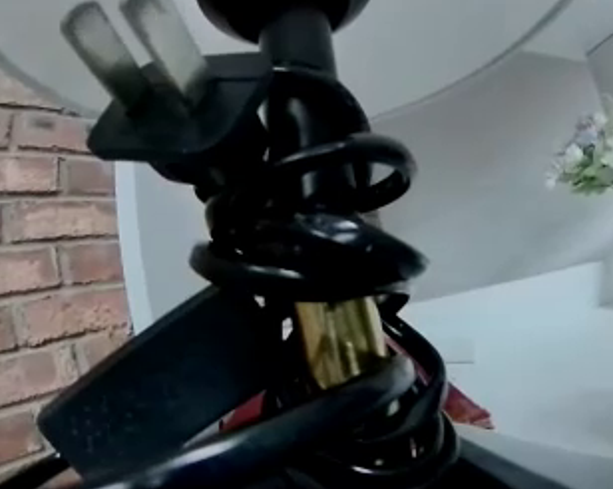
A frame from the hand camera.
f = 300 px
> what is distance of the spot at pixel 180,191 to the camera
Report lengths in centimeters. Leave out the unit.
24.5
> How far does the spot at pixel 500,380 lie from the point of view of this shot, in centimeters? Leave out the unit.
24.3
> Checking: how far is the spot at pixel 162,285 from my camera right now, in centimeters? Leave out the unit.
19.7
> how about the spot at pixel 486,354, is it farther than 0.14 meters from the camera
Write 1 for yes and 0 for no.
1
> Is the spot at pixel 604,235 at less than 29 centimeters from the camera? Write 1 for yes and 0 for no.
0
